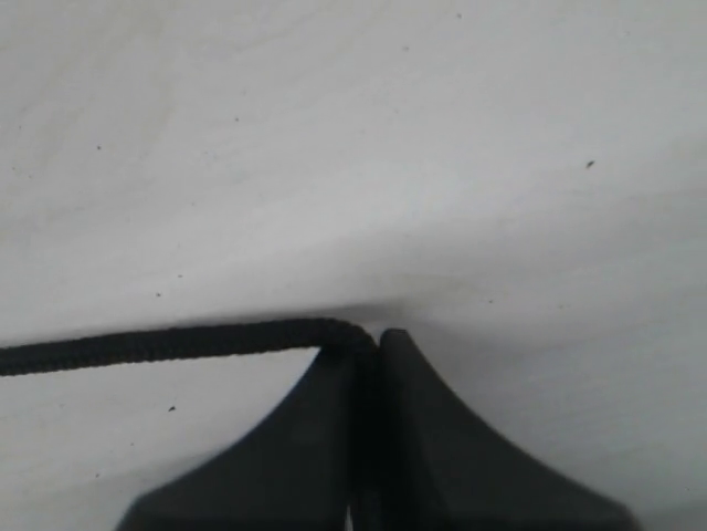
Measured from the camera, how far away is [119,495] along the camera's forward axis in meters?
0.15

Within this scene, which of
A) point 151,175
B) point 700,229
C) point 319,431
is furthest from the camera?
point 151,175

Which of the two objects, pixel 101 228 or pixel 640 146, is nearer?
pixel 640 146

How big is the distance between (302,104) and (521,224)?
64 mm

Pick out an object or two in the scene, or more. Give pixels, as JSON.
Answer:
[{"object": "cord", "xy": [167, 344]}]

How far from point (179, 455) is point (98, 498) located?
0.088ft

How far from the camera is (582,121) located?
0.13 meters

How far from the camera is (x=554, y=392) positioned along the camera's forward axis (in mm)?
131

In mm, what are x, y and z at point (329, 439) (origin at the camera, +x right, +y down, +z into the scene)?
(-3, 26, 73)

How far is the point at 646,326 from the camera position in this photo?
129 mm

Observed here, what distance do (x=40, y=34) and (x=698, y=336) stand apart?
0.621 ft

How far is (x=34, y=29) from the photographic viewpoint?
6.17 inches

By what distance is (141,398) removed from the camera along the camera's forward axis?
5.84 inches

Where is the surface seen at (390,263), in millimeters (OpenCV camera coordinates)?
(10, 5, 139)

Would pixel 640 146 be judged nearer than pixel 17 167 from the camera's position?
Yes

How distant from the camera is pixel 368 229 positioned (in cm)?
14.0

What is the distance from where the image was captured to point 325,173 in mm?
142

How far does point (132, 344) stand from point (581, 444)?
117mm
